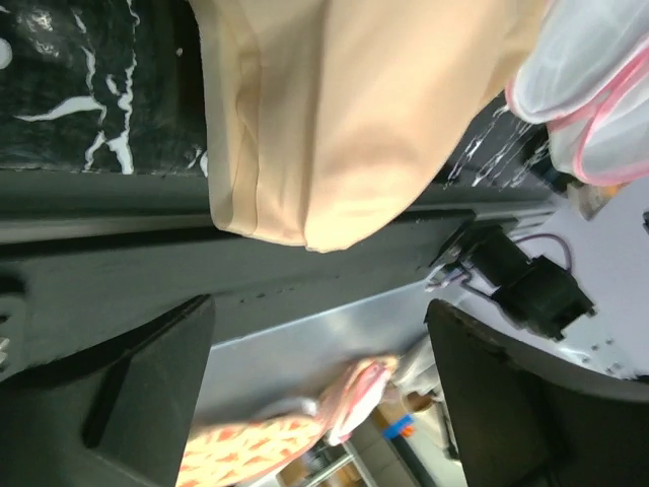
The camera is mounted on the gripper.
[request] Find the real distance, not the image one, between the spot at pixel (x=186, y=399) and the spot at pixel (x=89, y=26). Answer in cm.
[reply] Approximately 11.2 cm.
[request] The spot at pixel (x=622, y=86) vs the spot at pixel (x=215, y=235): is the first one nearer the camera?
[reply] No.
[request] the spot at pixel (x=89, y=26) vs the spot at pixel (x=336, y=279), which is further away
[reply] The spot at pixel (x=336, y=279).
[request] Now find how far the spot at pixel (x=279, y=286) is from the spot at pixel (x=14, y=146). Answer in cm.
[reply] Approximately 19.9 cm.
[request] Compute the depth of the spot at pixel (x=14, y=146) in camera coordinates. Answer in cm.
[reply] Approximately 12.4 cm.
